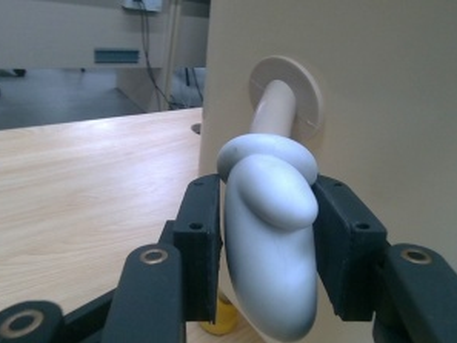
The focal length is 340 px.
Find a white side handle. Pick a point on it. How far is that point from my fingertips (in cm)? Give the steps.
Where the fingertips would meet: pixel (260, 206), depth ≈ 11.4 cm
White side handle: pixel (271, 231), depth ≈ 8.1 cm
Ahead = object depth - fingertip depth = 8.1 - 11.4 = -3.3 cm
Right of the fingertips ≈ 0.0 cm
Down from the fingertips ≈ 0.4 cm
Straight-line distance = √(ahead² + right² + down²) = √((-3.3)² + 0.0² + 0.4²) = 3.3 cm
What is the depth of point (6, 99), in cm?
174.9
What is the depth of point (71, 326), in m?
0.062
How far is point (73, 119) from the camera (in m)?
1.734
